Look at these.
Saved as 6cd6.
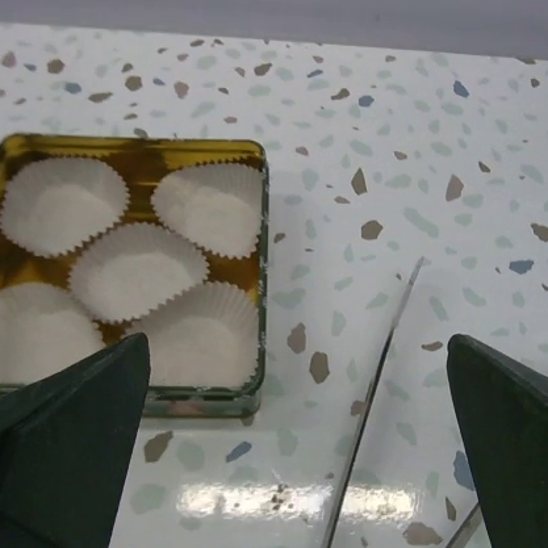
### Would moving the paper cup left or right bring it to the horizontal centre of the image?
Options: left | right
right

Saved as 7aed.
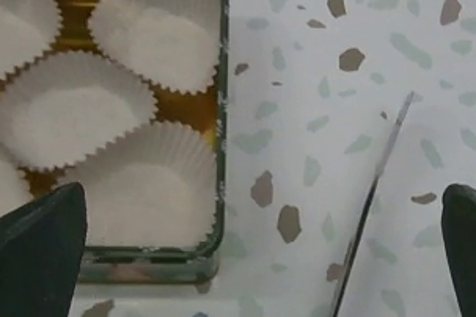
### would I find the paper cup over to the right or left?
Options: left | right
left

